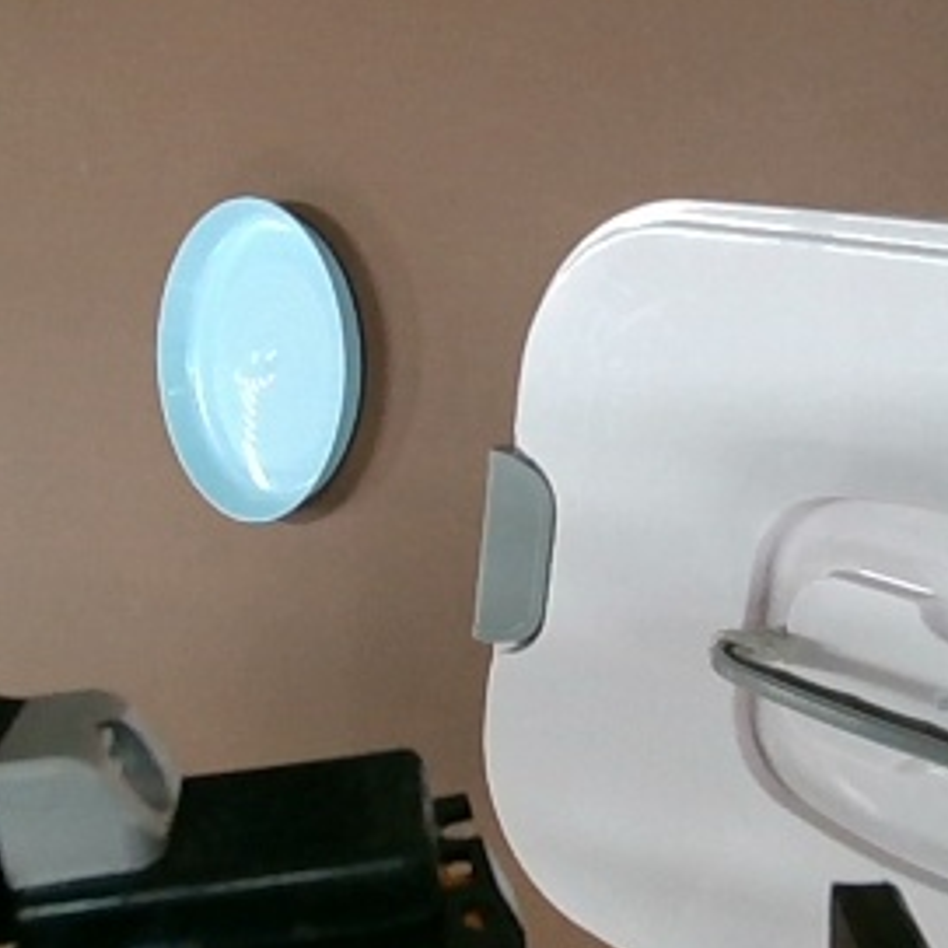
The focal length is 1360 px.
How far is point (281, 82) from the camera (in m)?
0.764
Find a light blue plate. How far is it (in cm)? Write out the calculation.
Pixel: (257, 302)
Opposite edges: (258, 201), (258, 519)
Apparent size = 519 − 201 = 318 px
Physical size ≈ 18.0 cm
Depth = focal length × physical size ÷ apparent size = 1360 × 18.0 ÷ 318 = 77.0 cm
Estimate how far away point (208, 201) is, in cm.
81.7
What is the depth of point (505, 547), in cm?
44.1
